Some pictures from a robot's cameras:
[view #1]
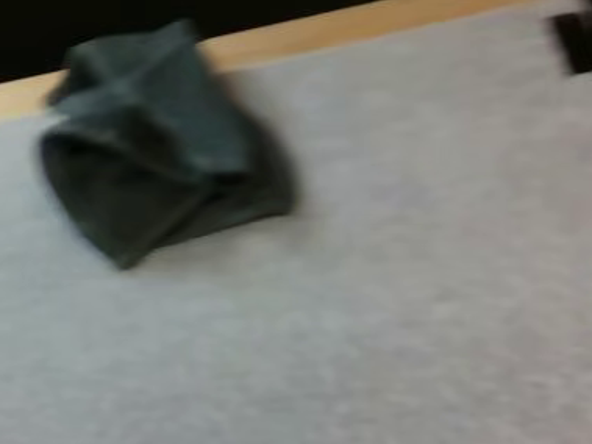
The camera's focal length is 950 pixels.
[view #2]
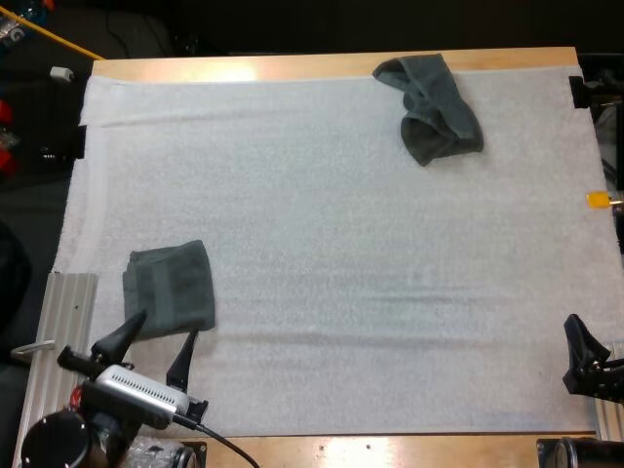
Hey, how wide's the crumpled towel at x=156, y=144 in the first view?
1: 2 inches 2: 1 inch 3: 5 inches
3
